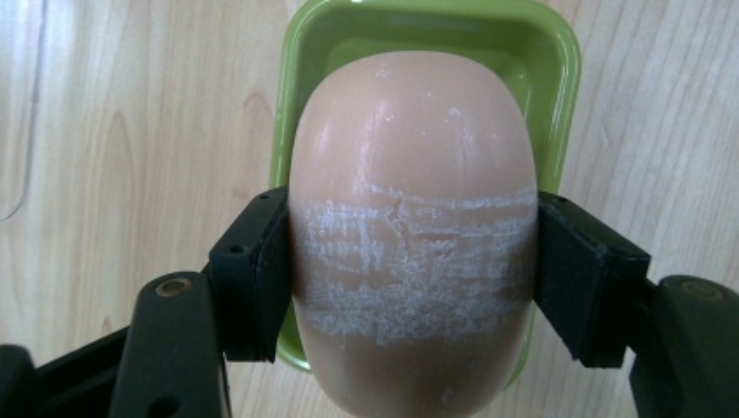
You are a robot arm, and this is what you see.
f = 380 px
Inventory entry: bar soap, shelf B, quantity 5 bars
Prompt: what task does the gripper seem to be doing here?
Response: It seems to be picking up a tan soap-like bar from a dish or placing it there.

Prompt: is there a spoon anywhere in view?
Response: No, there's no spoon in view.

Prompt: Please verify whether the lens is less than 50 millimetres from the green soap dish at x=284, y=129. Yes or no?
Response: No

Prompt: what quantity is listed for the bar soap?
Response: 5 bars

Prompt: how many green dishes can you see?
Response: There is one green dish.

